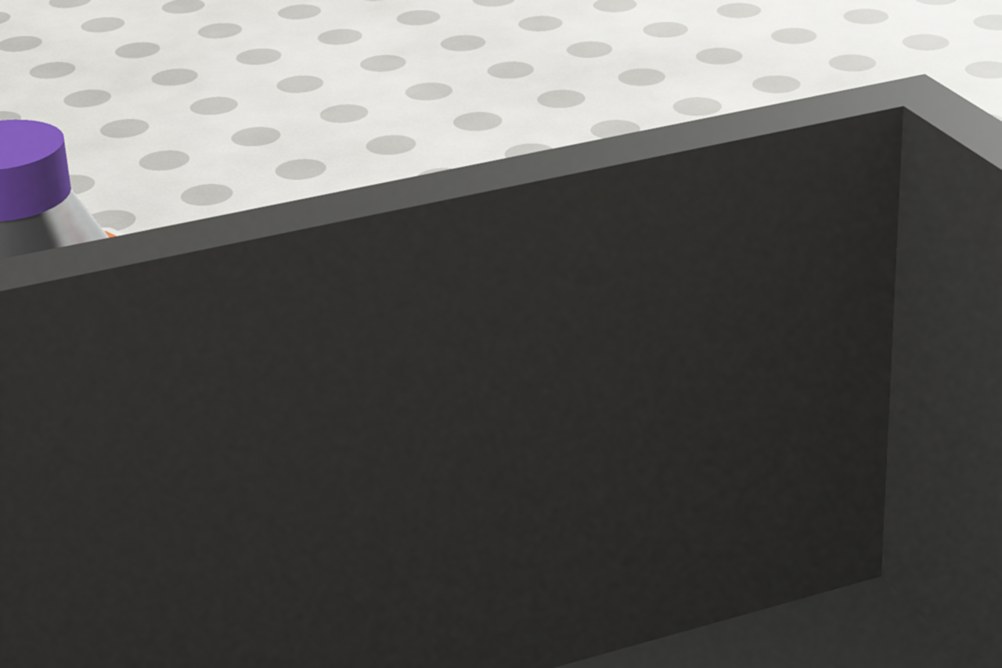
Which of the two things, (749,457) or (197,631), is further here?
(749,457)

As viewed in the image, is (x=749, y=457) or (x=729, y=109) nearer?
(x=749, y=457)

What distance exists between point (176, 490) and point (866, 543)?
0.544ft

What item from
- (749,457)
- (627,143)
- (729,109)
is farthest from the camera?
(729,109)

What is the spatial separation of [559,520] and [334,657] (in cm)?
5.5

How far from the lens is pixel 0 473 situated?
0.43m

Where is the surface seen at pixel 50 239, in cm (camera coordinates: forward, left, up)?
(53.2, 10.5, 2.2)

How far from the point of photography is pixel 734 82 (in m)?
0.80

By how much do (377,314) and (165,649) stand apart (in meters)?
0.08

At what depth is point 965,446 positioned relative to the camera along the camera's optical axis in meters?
0.48

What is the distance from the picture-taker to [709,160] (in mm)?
458

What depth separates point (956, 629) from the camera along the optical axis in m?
0.50

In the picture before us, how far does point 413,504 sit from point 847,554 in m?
0.11

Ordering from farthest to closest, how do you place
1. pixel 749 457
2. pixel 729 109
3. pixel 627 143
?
pixel 729 109
pixel 749 457
pixel 627 143

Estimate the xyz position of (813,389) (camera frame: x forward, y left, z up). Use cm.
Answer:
(49.4, -6.8, -1.2)

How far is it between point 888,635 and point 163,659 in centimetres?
16.1

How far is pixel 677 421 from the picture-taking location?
0.48m

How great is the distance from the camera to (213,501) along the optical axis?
447 mm

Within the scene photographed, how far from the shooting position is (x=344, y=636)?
47.4 cm

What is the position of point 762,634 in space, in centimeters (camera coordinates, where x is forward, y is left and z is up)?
(50.7, -5.8, -6.7)

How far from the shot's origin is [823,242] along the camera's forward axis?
0.48 metres

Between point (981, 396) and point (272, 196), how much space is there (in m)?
0.32
